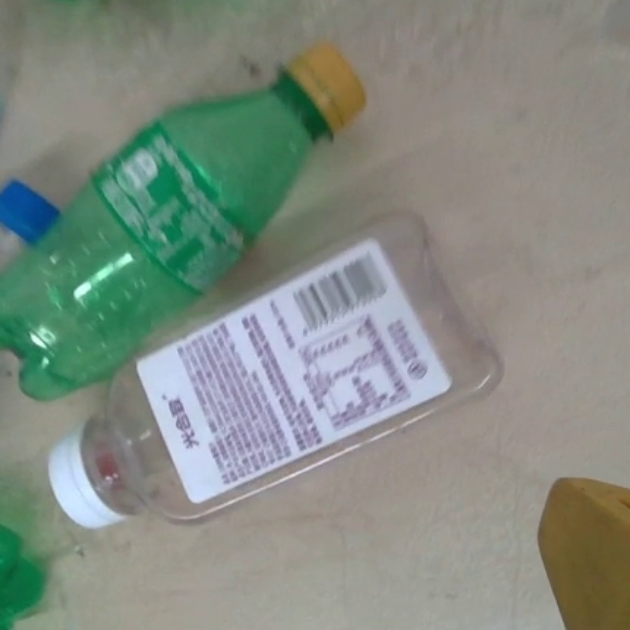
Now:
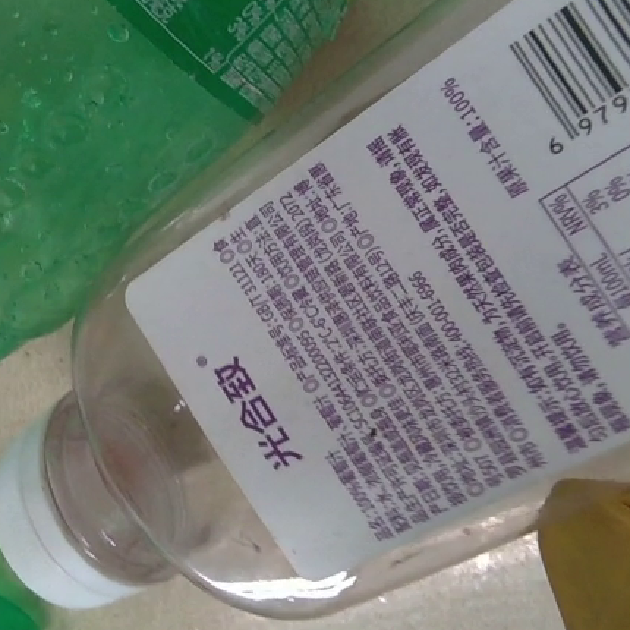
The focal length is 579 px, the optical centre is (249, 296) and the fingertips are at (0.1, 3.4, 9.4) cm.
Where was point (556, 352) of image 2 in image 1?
[300, 409]
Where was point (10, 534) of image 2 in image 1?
[61, 483]
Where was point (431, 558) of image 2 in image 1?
[245, 493]
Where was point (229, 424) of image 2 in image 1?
[170, 426]
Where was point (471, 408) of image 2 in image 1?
[267, 429]
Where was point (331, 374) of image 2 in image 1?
[216, 409]
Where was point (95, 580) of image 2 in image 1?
[103, 510]
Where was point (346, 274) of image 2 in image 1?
[227, 368]
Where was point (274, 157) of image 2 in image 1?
[207, 318]
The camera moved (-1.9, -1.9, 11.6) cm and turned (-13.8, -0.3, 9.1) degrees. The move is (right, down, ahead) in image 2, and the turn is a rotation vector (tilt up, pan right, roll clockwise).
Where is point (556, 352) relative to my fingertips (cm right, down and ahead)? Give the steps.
Match in image 1: (300, 409)
Lens distortion: small
With the camera's turn undone = (300, 409) rotated by (13.8, 0.3, -9.1) degrees = (308, 259)
Disparity in x = 308 - 556 = -248 px
Pixels from centre = 308 - 249 = 59 px
Depth = (focal length × move right - pixels from centre × move ahead) / disparity = (579 × (-1.9) - 59 × 11.6) / (-248) = (-1100.1 - 684.4) / (-248) = -1784.5 / (-248) = 7.2 cm
Right of the camera = (x - centre x) × depth / focal length = (556 - 249) × 7.2 / 579 = 3.8 cm
Down from the camera = (y - centre y) × depth / focal length = (352 - 296) × 7.2 / 579 = 0.7 cm
From the fingertips = (right, down, depth) - fingertips = (3.8, 0.7, 7.2) - (0.1, 3.4, 9.4) = (3.7, -2.7, -2.2) cm
Between the fingers? no
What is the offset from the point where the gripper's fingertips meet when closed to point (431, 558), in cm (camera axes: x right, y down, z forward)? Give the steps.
Match in image 1: (245, 493)
Lens distortion: small
With the camera's turn undone = (245, 493) rotated by (13.8, 0.3, -9.1) degrees = (267, 345)
Disparity in y = 345 - 558 = -213 px
Pixels from centre = 345 - 296 = 49 px
Depth = (focal length × move down - pixels from centre × move ahead) / disparity = (579 × (-1.9) - 49 × 11.6) / (-213) = (-1100.1 - 568.4) / (-213) = -1668.5 / (-213) = 7.8 cm
Right of the camera = (x - centre x) × depth / focal length = (431 - 249) × 7.8 / 579 = 2.5 cm
Down from the camera = (y - centre y) × depth / focal length = (558 - 296) × 7.8 / 579 = 3.5 cm
From the fingertips = (right, down, depth) - fingertips = (2.5, 3.5, 7.8) - (0.1, 3.4, 9.4) = (2.4, 0.1, -1.6) cm
Between the fingers? maybe
